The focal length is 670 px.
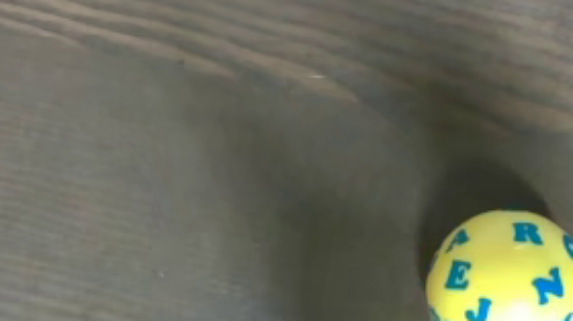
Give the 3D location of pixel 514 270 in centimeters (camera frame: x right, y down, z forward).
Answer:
(8.2, 4.0, 22.9)

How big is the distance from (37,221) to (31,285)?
2.9cm

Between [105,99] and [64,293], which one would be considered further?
[105,99]

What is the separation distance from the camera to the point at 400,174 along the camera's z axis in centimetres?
31.4

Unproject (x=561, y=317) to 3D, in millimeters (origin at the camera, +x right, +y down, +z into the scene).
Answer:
(100, 57, 226)

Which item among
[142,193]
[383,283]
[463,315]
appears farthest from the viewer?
[142,193]

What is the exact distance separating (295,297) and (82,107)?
13.6 cm

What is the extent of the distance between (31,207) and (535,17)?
0.262m

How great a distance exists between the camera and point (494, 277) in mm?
231

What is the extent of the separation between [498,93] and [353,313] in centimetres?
13.3

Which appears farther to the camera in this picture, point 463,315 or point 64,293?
point 64,293

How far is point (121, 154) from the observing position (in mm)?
328

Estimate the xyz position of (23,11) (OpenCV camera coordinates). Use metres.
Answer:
(-0.125, -0.072, 0.360)

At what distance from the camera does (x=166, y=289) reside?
0.304 m

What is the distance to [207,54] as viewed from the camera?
34.5cm

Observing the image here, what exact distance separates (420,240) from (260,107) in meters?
0.100

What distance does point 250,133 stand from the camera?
1.074 feet

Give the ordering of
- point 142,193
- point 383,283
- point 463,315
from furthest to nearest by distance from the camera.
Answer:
point 142,193
point 383,283
point 463,315

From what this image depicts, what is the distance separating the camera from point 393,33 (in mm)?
342

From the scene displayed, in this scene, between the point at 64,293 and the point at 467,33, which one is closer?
the point at 64,293

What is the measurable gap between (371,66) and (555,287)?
15.3 cm

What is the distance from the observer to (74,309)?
304 mm

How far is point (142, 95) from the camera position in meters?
0.339
